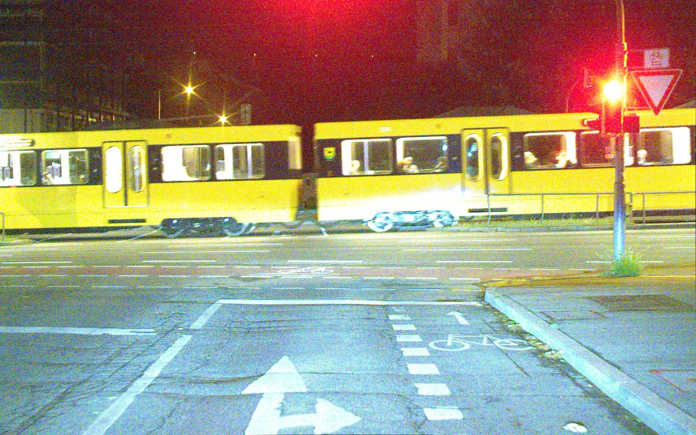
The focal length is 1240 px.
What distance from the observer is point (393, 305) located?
15595 mm

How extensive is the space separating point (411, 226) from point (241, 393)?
29.6 m

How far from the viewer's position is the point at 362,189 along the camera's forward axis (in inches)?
1496

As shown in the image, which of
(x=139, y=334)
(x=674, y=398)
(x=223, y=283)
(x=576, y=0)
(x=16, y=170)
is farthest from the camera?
(x=576, y=0)

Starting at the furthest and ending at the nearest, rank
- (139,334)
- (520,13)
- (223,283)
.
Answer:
1. (520,13)
2. (223,283)
3. (139,334)

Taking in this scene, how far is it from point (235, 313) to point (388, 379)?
5.13 meters

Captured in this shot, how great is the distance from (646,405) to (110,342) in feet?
18.3

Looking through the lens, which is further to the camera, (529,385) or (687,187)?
(687,187)

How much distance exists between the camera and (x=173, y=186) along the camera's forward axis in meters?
38.6

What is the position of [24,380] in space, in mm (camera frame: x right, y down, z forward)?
(-2461, 1274, 9500)

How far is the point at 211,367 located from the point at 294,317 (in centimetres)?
397

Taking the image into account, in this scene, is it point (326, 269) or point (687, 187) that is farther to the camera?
point (687, 187)

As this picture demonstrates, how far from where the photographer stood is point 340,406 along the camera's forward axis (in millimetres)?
8385

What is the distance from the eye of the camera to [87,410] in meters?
8.17

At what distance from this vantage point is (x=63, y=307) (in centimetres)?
1507

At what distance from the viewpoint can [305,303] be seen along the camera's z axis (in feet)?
52.8

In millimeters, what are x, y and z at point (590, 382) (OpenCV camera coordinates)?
(1887, 1298, 9580)

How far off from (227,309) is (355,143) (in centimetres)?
2356

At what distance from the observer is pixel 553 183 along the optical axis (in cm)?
3744

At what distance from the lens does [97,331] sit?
1267 cm

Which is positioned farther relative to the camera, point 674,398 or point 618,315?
point 618,315

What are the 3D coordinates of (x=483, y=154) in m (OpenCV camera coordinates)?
(4.18, -1.74, 37.63)

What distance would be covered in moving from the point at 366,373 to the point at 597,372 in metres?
1.83
